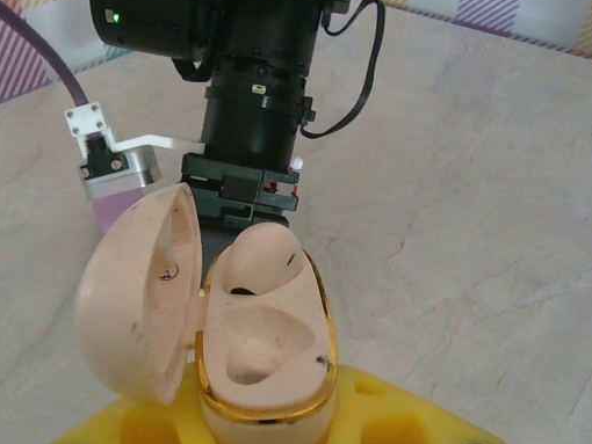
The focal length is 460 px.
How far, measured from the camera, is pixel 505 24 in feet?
2.306

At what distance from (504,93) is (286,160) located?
1.254ft

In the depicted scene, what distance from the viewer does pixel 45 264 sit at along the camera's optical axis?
0.335 metres

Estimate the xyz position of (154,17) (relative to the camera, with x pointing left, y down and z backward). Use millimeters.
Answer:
(77, -111, -244)

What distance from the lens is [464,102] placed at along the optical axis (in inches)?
20.56

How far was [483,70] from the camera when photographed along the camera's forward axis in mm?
582

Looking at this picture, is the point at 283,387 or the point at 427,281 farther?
the point at 427,281

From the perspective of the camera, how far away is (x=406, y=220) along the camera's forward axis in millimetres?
380

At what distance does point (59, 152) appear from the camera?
1.448 feet

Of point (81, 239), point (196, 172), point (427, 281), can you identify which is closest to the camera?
point (196, 172)

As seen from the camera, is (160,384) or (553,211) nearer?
(160,384)

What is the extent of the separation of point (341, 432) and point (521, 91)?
1.881ft

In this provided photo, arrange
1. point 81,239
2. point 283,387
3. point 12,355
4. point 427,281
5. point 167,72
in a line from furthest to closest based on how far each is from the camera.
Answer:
point 167,72
point 81,239
point 427,281
point 12,355
point 283,387

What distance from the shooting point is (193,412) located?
0.069 m

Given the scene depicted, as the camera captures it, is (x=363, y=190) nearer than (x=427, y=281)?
No

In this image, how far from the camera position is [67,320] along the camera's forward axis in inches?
11.81

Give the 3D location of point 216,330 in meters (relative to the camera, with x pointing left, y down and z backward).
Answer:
(0.013, 0.018, -0.076)

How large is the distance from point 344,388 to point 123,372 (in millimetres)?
35

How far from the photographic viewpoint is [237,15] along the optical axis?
24.7 centimetres

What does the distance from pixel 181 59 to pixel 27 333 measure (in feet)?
0.676

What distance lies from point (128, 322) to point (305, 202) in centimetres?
33.5

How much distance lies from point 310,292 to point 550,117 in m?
0.512

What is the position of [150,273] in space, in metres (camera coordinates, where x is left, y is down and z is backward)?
(0.023, 0.008, -0.072)
